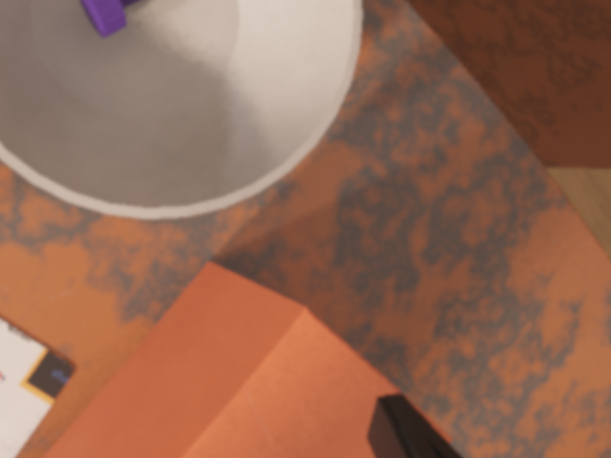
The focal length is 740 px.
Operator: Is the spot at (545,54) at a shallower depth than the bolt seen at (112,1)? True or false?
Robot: false
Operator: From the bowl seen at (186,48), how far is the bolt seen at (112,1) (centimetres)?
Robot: 3.6 cm
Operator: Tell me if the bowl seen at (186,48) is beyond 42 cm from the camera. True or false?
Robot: false
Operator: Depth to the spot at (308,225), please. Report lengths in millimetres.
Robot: 268 mm
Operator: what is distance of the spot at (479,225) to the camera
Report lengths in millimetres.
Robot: 298 mm
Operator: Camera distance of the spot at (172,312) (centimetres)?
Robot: 24.4 cm
